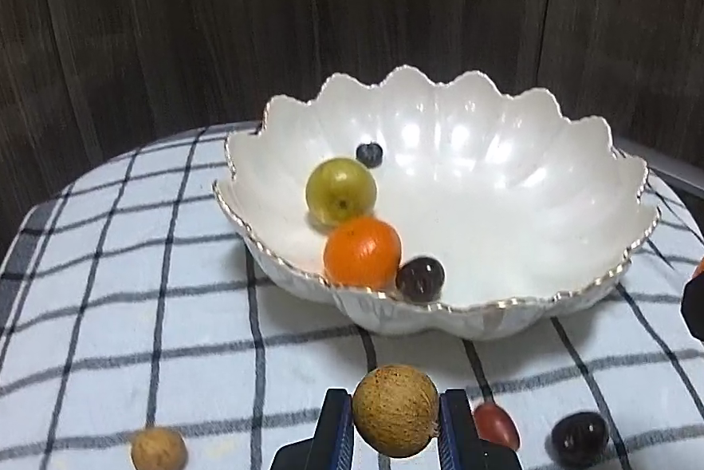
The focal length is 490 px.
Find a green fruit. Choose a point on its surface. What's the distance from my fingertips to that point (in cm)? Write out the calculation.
Where the fingertips would meet: pixel (392, 407), depth ≈ 13.1 cm
Green fruit: pixel (341, 192), depth ≈ 31.6 cm
Forward = object depth - fingertip depth = 31.6 - 13.1 = 18.5 cm
Right of the fingertips ≈ -3.4 cm
Down from the fingertips ≈ -9.2 cm
Straight-line distance = √(forward² + right² + down²) = √(18.5² + (-3.4)² + (-9.2)²) = 20.9 cm
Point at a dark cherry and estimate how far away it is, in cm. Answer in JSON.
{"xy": [578, 440], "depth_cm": 20.9}
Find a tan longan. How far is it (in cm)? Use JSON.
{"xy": [395, 412], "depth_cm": 11.2}
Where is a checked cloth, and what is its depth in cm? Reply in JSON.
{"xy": [82, 344], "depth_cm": 26.2}
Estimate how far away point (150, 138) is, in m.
0.581
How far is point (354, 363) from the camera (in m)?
0.268
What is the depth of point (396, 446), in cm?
11.3
